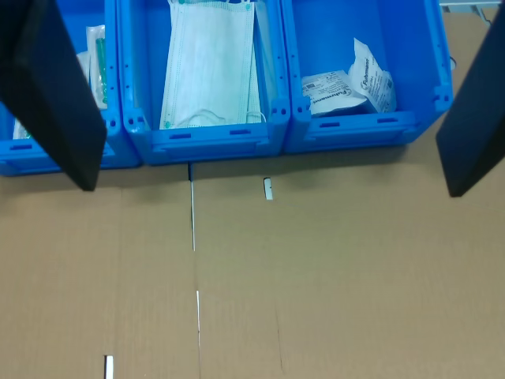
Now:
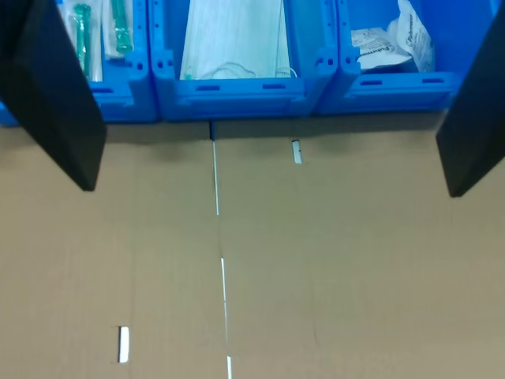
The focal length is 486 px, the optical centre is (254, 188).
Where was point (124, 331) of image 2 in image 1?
[109, 359]
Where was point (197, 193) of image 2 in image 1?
[175, 230]
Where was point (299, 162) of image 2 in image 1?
[270, 198]
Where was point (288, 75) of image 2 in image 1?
[258, 118]
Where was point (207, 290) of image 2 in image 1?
[182, 321]
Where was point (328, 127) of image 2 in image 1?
[297, 164]
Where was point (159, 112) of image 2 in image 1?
[140, 158]
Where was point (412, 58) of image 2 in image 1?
[368, 100]
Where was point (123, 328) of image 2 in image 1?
[108, 356]
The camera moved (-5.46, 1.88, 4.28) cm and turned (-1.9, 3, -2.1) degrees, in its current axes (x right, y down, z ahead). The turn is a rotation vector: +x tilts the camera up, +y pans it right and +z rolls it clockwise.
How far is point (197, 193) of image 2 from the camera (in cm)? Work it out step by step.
In image 1: (175, 230)
Lens distortion: small
Without the rotation = (175, 230) rotated by (1.9, -3, 2.1) degrees = (148, 211)
Disparity in x = 148 - 197 = -49 px
Pixels from centre = 148 - 254 = -106 px
Depth = (focal length · move right - pixels from centre · move ahead) / disparity = (486 · (-5.46) - (-106) · 4.28) / (-49) = (-2653.56 - (-453.68)) / (-49) = -2199.88 / (-49) = 44.9 cm
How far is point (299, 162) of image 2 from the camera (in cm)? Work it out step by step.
In image 1: (270, 198)
Lens distortion: small
Without the rotation = (270, 198) rotated by (1.9, -3, 2.1) degrees = (244, 182)
Disparity in x = 244 - 299 = -55 px
Pixels from centre = 244 - 254 = -10 px
Depth = (focal length · move right - pixels from centre · move ahead) / disparity = (486 · (-5.46) - (-10) · 4.28) / (-55) = (-2653.56 - (-42.8)) / (-55) = -2610.76 / (-55) = 47.5 cm
